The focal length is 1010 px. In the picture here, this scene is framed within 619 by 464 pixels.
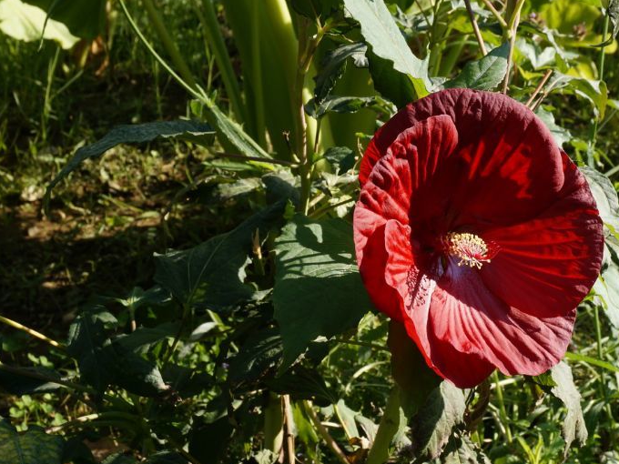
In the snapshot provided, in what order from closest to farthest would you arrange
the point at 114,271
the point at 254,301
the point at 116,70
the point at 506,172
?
the point at 506,172
the point at 254,301
the point at 114,271
the point at 116,70

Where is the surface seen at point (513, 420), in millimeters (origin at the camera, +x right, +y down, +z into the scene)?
(319, 295, 1547)

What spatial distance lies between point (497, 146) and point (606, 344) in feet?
3.04

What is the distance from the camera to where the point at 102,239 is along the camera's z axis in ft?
7.76

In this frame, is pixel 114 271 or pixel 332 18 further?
pixel 114 271

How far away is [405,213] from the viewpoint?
90 cm

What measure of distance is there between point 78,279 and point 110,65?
35.6 inches

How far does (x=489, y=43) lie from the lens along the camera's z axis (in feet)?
5.22

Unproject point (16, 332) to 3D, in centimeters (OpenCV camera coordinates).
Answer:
(-60, 21, 211)

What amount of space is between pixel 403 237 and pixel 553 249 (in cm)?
15

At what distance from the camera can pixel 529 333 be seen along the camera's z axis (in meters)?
0.92

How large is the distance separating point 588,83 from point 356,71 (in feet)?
2.75

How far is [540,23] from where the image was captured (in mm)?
1897

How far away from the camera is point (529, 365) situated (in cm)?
89

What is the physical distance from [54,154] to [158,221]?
0.39 meters

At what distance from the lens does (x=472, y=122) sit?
0.89 meters

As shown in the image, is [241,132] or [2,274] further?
[2,274]

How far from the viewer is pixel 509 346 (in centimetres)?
90

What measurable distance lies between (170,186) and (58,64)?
616 millimetres

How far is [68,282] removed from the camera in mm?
2267

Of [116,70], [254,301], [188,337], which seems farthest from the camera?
[116,70]

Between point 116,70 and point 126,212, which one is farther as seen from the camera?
point 116,70

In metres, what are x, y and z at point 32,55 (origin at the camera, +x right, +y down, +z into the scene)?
(-0.75, -0.48, 2.84)
